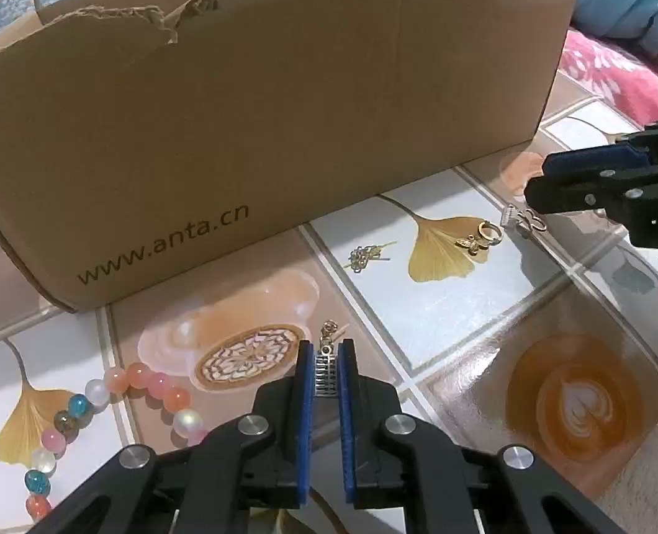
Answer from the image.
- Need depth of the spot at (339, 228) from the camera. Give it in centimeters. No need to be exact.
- I'd say 17 centimeters.
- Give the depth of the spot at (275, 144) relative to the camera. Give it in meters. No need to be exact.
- I'd say 0.13 meters.
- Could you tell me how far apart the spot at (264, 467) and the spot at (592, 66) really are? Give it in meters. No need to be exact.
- It's about 0.47 meters.
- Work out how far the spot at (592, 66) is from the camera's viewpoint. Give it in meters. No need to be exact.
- It's 0.31 meters away.
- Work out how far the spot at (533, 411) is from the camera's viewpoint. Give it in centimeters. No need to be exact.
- 11 centimeters, roughly.
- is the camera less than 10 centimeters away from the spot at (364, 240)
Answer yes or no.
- No.
